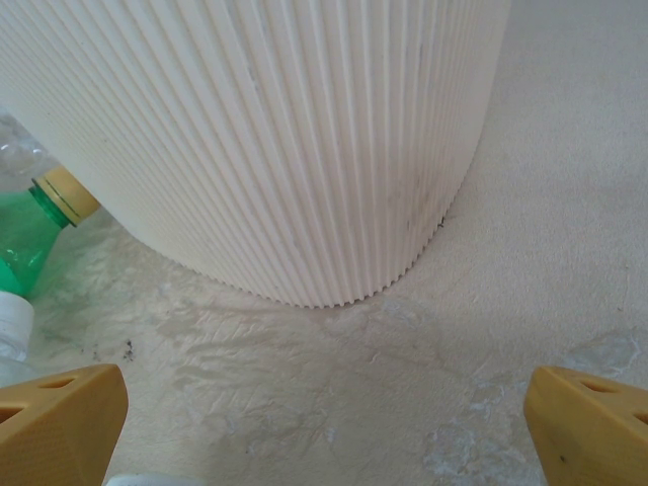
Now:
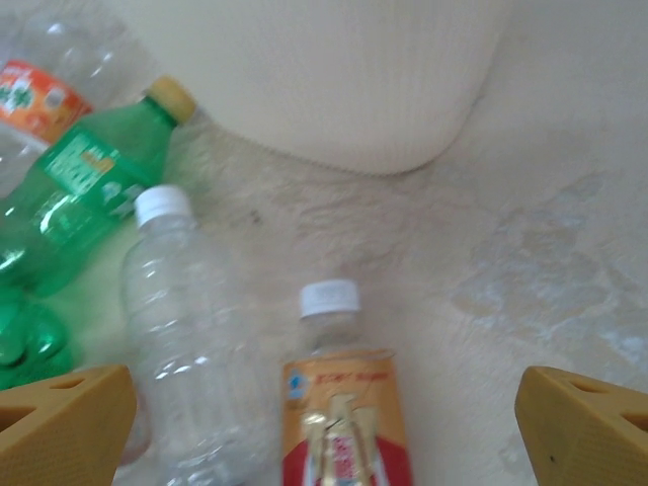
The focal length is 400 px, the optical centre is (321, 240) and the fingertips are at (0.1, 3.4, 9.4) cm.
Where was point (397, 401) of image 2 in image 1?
out of view
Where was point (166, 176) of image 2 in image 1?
[44, 283]
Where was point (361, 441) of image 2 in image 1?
out of view
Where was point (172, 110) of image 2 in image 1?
[64, 205]
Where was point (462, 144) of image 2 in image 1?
[422, 272]
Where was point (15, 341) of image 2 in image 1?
out of view
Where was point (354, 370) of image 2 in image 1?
out of view
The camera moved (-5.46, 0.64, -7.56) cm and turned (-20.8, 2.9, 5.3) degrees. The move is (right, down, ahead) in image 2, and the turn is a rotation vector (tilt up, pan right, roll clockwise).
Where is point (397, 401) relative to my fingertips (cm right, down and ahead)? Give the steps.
Same point in image 1: out of view, so can't triangulate
Depth ~ 18.1 cm
Right of the camera = (x - centre x) * depth / focal length = (397 - 321) * 18.1 / 400 = 3.4 cm
Down from the camera = (y - centre y) * depth / focal length = (401 - 240) * 18.1 / 400 = 7.3 cm
Offset = (right, down, depth) - fingertips = (3.4, 7.3, 18.1) - (0.1, 3.4, 9.4) = (3.3, 3.9, 8.7) cm
Is that point where the fingertips would close? no
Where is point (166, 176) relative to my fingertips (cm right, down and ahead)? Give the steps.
Same point in image 1: (44, 283)
Lens distortion: small
Without the rotation = (44, 283) rotated by (20.8, -2.9, -5.3) degrees = (7, 163)
Shift in x = 7 - 166 = -159 px
Pixels from centre = 7 - 321 = -314 px
Depth = (focal length * move right - pixels from centre * move ahead) / shift = (400 * (-5.46) - (-314) * (-7.56)) / (-159) = (-2184 - 2373.84) / (-159) = -4557.84 / (-159) = 28.7 cm
Right of the camera = (x - centre x) * depth / focal length = (166 - 321) * 28.7 / 400 = -11.1 cm
Down from the camera = (y - centre y) * depth / focal length = (176 - 240) * 28.7 / 400 = -4.6 cm
Offset = (right, down, depth) - fingertips = (-11.1, -4.6, 28.7) - (0.1, 3.4, 9.4) = (-11.2, -8.0, 19.3) cm
Is that point where the fingertips would close? no
